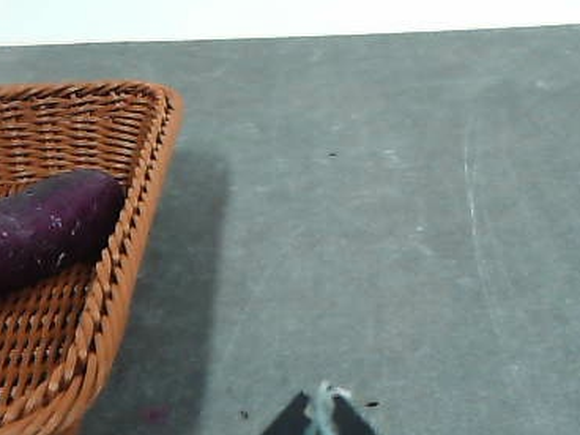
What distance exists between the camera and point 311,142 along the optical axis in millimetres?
519

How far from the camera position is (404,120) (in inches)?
21.54

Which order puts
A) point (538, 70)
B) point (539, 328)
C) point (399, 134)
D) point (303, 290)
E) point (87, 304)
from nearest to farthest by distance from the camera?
point (87, 304) < point (539, 328) < point (303, 290) < point (399, 134) < point (538, 70)

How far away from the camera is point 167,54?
0.707m

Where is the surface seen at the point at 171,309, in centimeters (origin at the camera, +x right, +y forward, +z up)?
(-5.9, 35.3, -4.6)

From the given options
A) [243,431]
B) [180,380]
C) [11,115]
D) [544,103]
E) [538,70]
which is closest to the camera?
[243,431]

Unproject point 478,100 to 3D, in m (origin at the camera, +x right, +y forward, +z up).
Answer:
(0.153, 0.578, 0.095)

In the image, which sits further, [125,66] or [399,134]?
[125,66]

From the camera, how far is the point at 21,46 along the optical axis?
0.737 m

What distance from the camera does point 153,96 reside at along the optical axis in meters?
0.419

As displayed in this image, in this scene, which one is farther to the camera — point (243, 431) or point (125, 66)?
point (125, 66)

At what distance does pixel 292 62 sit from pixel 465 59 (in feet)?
0.530

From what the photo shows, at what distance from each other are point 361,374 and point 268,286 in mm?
81

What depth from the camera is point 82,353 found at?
22.6cm

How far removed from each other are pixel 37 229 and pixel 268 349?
0.389ft

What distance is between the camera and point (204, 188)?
1.521ft

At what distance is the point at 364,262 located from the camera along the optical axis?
384 millimetres

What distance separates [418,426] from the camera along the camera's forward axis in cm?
28.0

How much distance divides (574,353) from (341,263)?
128 millimetres

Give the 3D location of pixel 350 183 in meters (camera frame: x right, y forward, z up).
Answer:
(0.040, 0.463, 0.022)

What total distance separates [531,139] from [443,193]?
107 millimetres

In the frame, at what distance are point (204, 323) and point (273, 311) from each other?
34 mm

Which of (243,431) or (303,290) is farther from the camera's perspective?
(303,290)
